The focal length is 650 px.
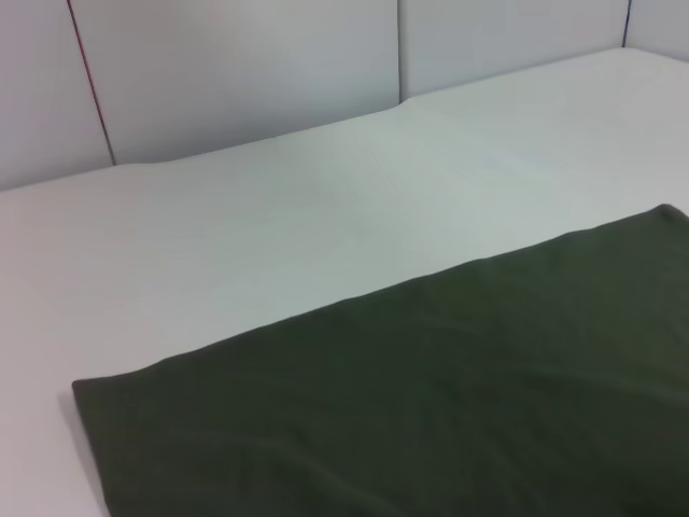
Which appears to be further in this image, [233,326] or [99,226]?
[99,226]

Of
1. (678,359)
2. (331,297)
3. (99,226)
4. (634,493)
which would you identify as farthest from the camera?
(99,226)

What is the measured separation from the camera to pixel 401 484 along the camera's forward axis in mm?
367

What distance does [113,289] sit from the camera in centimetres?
55.8

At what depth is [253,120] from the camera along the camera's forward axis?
2.714 ft

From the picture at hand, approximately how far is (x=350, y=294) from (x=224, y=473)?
187 mm

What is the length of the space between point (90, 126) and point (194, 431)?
0.471 metres

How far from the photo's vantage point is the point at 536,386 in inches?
16.63

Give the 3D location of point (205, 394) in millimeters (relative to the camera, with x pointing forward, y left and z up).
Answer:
(439, 88, -88)

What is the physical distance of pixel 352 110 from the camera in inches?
34.52

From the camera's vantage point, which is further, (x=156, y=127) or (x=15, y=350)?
(x=156, y=127)

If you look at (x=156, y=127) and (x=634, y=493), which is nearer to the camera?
(x=634, y=493)

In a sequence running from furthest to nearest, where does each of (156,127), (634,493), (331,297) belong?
(156,127) → (331,297) → (634,493)

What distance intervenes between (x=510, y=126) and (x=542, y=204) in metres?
0.196

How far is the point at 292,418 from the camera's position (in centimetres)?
41.5

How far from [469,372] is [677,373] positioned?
130 millimetres

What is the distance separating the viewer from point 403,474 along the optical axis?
0.372 m

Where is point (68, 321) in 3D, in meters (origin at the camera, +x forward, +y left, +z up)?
(0.523, 0.213, -0.047)

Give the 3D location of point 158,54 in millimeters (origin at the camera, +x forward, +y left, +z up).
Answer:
(744, 201, 234)

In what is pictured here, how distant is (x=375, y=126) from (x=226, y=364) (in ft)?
1.491

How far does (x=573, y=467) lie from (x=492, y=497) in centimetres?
5.0

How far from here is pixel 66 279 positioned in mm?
577

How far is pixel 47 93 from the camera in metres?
0.718
